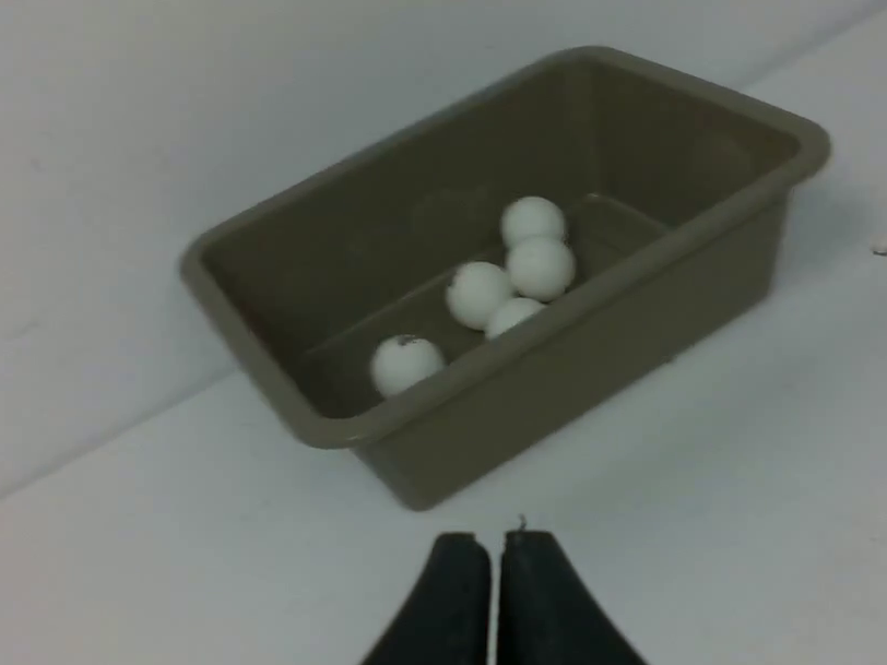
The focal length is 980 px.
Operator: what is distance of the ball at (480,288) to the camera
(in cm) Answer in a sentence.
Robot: It's about 55.9 cm away.
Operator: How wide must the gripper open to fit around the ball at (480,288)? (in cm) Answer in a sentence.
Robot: My estimate is 4.0 cm.
